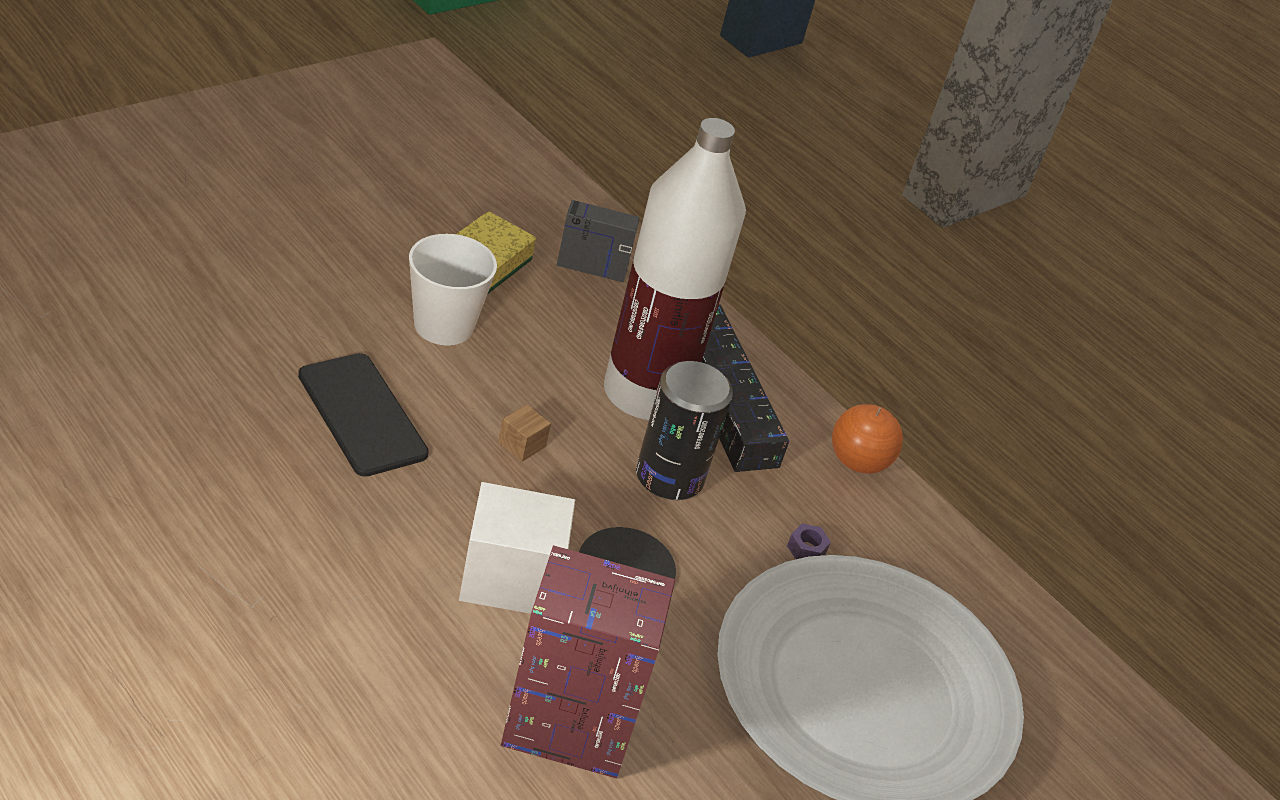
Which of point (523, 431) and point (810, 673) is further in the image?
point (523, 431)

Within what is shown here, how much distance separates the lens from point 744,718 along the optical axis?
124.1cm

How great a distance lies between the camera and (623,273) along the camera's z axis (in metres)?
1.647

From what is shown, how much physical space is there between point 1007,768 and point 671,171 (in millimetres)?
579

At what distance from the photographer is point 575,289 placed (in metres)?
1.632

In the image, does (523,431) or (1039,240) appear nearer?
(523,431)

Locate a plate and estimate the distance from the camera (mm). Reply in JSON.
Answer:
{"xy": [869, 682], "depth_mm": 1316}

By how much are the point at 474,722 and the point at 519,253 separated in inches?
22.48

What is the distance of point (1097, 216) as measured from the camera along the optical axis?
11.996 ft

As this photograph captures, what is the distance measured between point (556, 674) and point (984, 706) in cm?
40.0

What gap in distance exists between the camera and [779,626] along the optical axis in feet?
4.385

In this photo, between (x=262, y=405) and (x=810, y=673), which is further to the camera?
(x=262, y=405)

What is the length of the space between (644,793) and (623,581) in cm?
18.6

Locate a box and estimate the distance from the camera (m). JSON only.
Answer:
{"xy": [586, 661], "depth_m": 1.116}

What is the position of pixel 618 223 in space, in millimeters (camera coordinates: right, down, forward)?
(-22, -184, 1613)

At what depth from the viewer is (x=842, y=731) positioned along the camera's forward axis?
1.273 m

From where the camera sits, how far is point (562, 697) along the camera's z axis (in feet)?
3.767

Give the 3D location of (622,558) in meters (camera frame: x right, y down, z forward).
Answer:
(-0.015, 0.140, 1.364)

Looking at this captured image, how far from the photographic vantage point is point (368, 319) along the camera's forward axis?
60.40 inches
